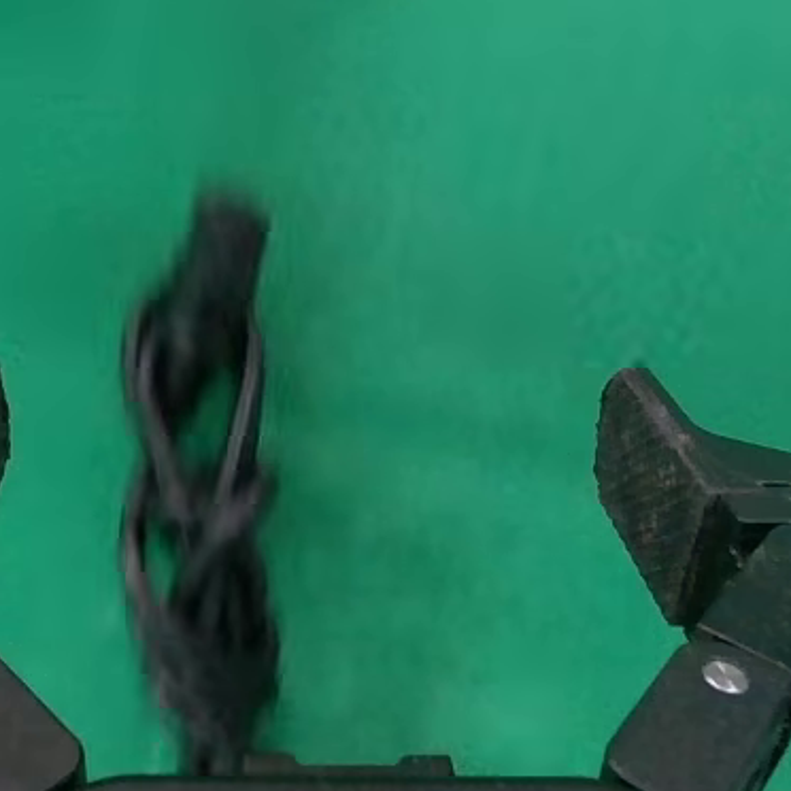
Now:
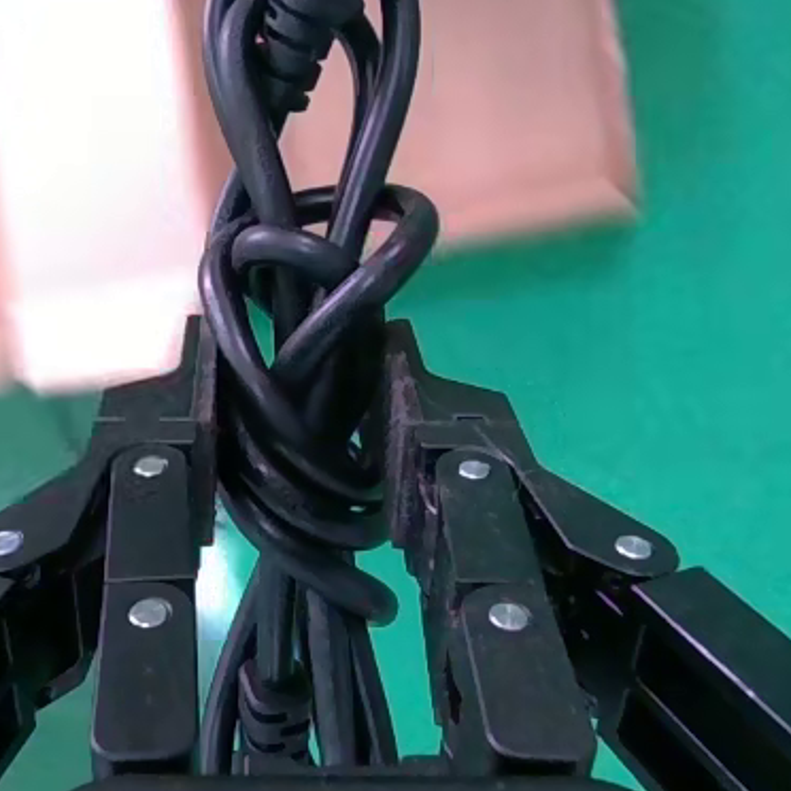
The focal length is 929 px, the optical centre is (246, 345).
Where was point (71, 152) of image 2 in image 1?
out of view
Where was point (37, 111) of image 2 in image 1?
out of view
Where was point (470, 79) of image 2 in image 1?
out of view
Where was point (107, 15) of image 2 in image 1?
out of view
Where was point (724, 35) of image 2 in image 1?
out of view
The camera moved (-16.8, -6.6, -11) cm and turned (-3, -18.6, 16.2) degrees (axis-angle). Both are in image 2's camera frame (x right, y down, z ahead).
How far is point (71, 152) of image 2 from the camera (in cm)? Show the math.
In image 1: out of view, so can't triangulate
Estimated depth: about 47.6 cm
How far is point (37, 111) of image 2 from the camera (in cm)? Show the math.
In image 1: out of view, so can't triangulate
Estimated depth: about 48.3 cm
